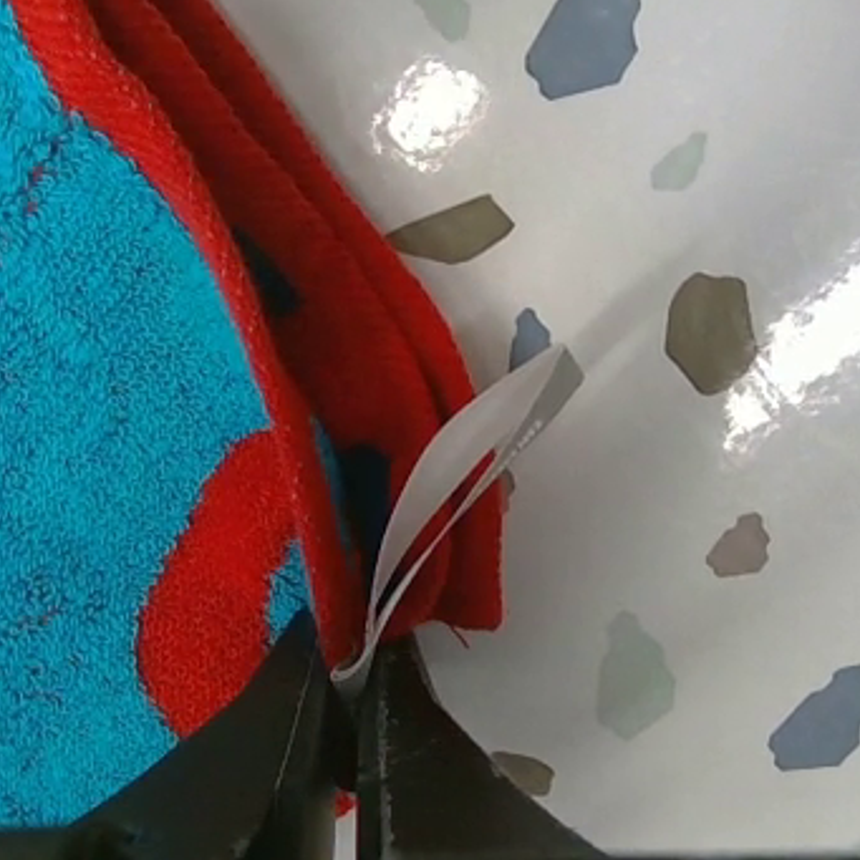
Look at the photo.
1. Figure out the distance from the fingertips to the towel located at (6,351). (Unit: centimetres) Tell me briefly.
6.4cm, roughly.
